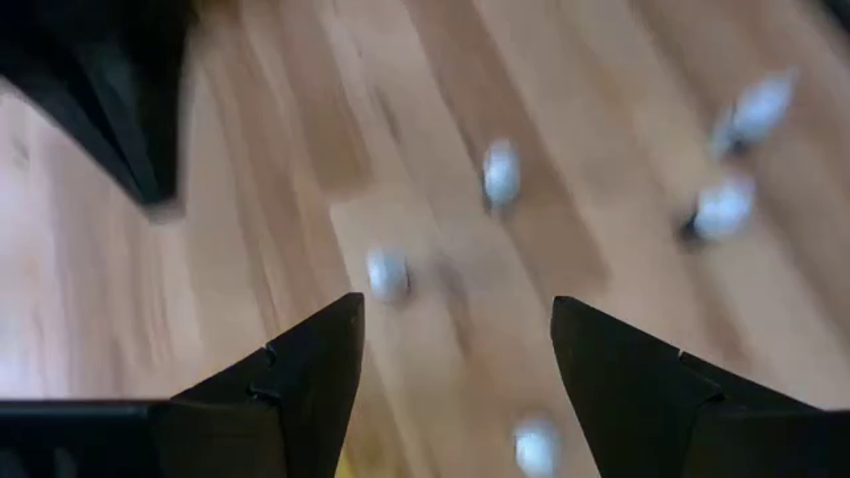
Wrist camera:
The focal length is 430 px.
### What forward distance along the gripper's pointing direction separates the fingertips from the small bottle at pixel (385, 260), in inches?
3.5in

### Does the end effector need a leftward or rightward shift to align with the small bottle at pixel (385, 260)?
left

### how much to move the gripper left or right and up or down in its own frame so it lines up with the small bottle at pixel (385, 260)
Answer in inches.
left 1.2in, down 0.8in

